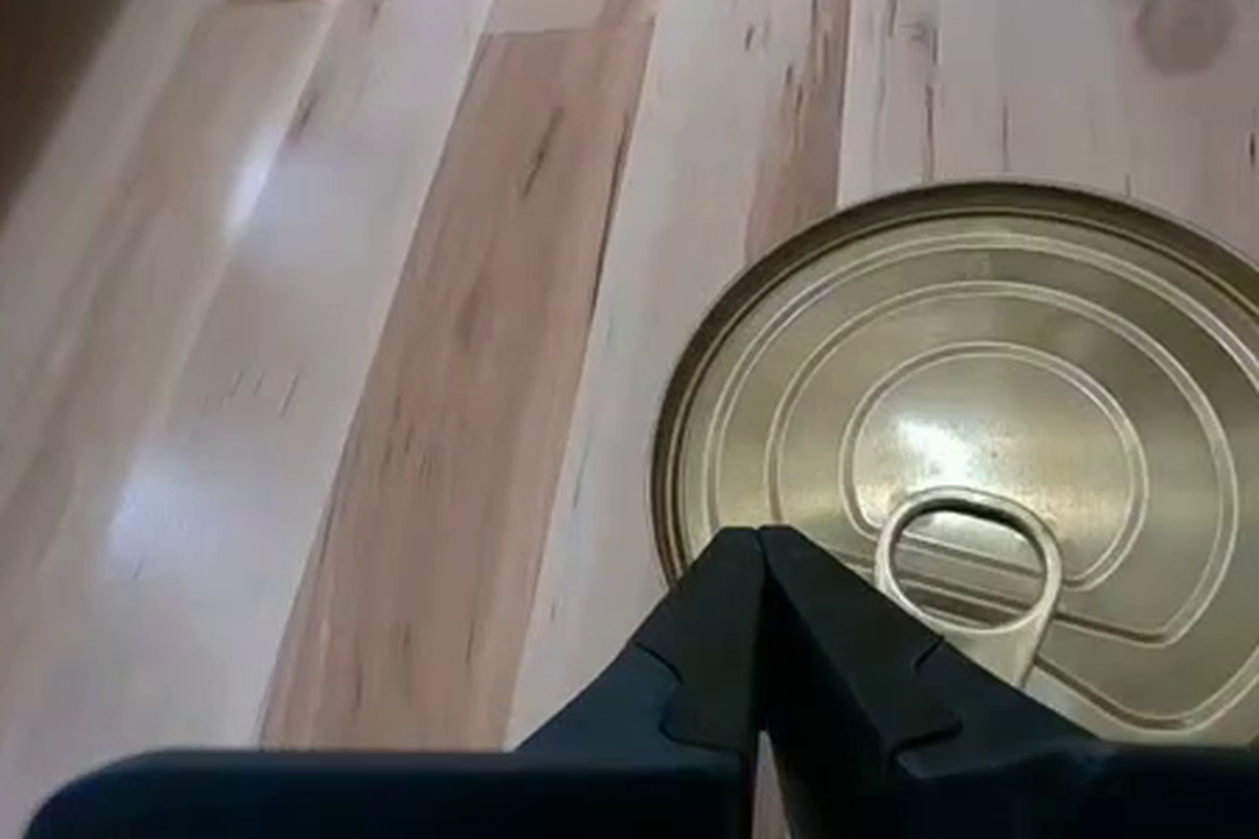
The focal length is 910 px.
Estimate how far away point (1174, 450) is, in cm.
11.7
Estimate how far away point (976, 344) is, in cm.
12.6
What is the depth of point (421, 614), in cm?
15.2
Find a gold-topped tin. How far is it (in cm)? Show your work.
Pixel: (1001, 338)
Opposite edges: (985, 626), (1139, 207)
Size in pixels = sqrt((1139 - 985)**2 + (626 - 207)**2) = 446 px
Real size ~ 6.1 cm
Depth = focal length * real size / size in pixels = 910 * 6.1 / 446 = 12.4 cm
